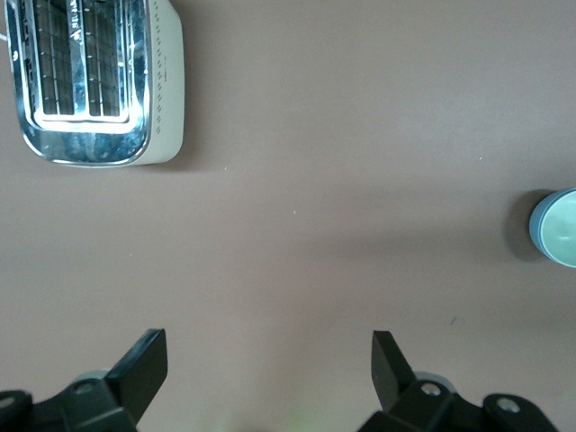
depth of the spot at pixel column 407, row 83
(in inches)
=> 22.9 in
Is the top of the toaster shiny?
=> Yes, it's shiny metal.
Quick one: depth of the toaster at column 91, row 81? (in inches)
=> 16.2 in
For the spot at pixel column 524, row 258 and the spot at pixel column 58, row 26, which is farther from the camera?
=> the spot at pixel column 524, row 258
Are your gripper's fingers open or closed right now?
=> My gripper's fingers are open, with a wide gap between them.
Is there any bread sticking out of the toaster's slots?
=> No, there is no bread sticking out of the slots.
